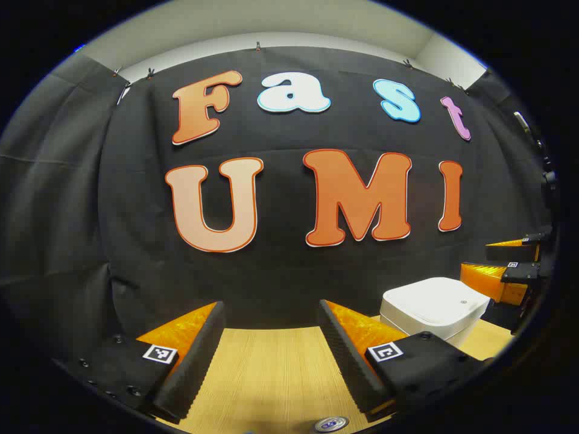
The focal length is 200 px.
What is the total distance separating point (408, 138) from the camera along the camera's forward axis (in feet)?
1.671

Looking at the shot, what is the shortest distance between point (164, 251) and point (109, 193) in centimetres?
30.0

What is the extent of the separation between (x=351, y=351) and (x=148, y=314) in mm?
698

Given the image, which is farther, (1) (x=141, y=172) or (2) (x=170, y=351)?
(1) (x=141, y=172)

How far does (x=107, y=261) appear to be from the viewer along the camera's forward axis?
0.386 meters

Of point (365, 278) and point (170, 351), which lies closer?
point (170, 351)

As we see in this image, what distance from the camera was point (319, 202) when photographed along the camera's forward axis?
525 mm

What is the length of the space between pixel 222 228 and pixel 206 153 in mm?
268

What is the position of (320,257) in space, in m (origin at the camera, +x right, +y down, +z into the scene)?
(0.090, 0.130, 0.537)

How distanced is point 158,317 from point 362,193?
80.7 cm

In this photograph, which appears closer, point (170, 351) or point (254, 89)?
point (170, 351)

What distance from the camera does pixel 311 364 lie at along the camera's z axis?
0.359 m

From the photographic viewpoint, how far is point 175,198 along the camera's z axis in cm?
51.2

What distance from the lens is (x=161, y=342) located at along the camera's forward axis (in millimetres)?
63

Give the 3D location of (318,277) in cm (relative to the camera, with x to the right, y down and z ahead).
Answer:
(8.9, 20.1, 53.9)

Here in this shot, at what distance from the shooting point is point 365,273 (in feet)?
1.806

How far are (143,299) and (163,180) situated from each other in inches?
18.30

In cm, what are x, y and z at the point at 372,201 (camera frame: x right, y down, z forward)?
(24.5, -5.4, 53.2)

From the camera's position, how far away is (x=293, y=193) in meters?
0.526

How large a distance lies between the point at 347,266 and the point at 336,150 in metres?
0.390

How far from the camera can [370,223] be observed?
530mm
